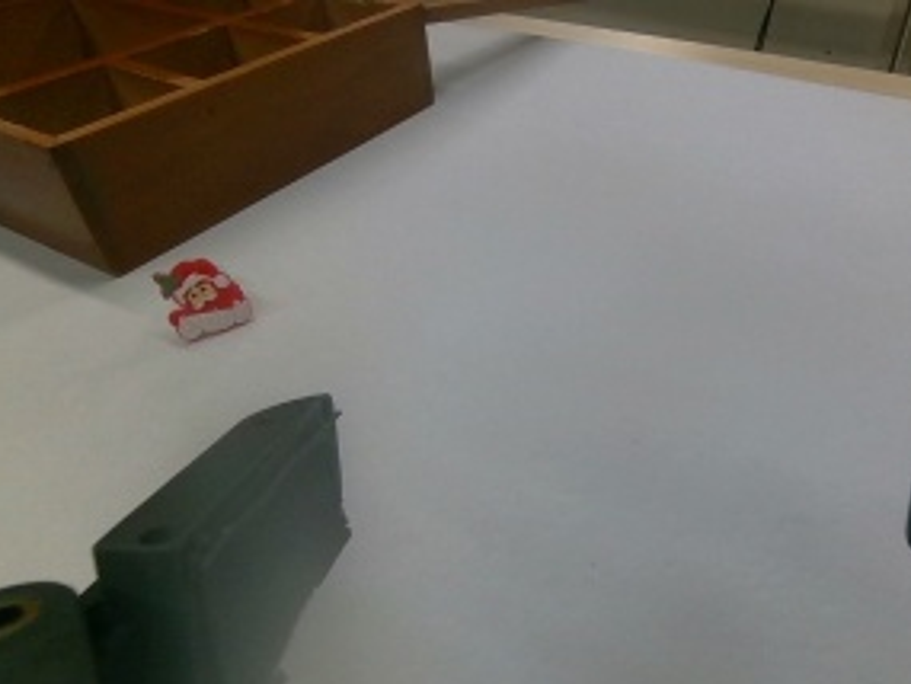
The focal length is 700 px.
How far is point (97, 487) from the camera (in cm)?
18.5
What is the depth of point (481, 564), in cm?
16.5
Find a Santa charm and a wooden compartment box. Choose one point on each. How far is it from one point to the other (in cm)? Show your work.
Santa charm: pixel (212, 311), depth ≈ 22.8 cm
Wooden compartment box: pixel (126, 123), depth ≈ 24.1 cm
Offset across the image ≈ 7.7 cm
Depth offset = 24.1 − 22.8 = 1.3 cm
Straight-line distance = √(offset across the image² + depth offset²) = √(7.7² + 1.3²) = 7.8 cm
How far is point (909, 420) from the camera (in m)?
0.20
